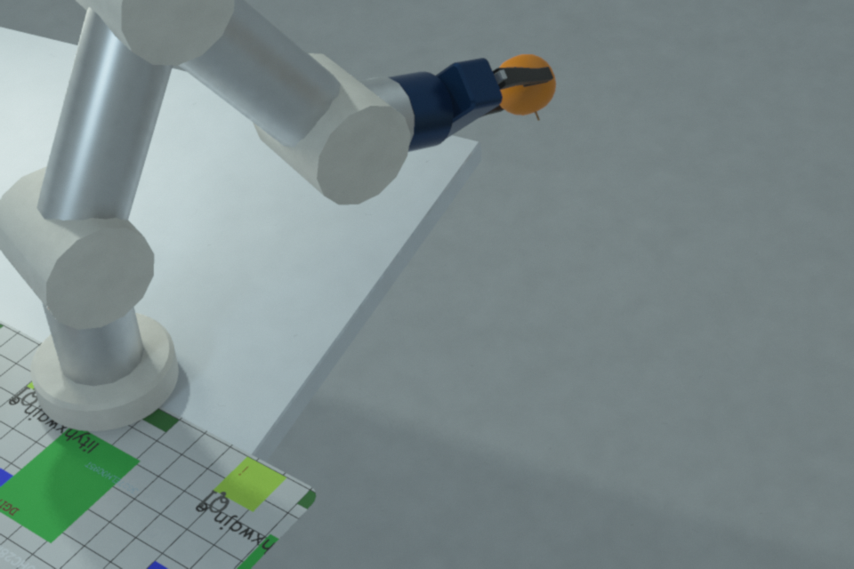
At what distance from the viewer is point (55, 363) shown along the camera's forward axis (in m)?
1.393

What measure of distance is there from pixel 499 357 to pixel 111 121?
1.435 m

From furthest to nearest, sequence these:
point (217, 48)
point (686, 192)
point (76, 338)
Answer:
point (686, 192) → point (76, 338) → point (217, 48)

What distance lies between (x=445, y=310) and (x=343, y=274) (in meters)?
1.155

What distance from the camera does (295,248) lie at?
1.558m

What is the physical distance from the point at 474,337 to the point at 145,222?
43.23 inches

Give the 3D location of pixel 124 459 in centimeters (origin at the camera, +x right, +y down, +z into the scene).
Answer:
(-27.5, 15.9, 134.6)

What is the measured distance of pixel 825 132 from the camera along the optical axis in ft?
9.913

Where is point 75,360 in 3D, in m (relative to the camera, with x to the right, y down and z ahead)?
(-0.321, 0.069, 1.350)

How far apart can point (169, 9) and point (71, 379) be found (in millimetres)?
389

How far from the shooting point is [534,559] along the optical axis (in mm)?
2247

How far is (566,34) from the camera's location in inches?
131.52

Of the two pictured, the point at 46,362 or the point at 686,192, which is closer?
the point at 46,362

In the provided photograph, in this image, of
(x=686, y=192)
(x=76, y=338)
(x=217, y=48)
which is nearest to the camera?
(x=217, y=48)

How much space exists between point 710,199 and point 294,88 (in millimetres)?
1721

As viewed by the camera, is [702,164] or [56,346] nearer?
[56,346]

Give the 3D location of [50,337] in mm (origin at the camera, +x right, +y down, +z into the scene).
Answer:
(-361, 51, 1420)

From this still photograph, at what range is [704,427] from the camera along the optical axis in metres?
2.434

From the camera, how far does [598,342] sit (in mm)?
2593

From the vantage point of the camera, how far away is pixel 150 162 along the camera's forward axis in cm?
168.3

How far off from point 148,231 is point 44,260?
347 mm

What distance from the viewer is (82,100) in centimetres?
121.7
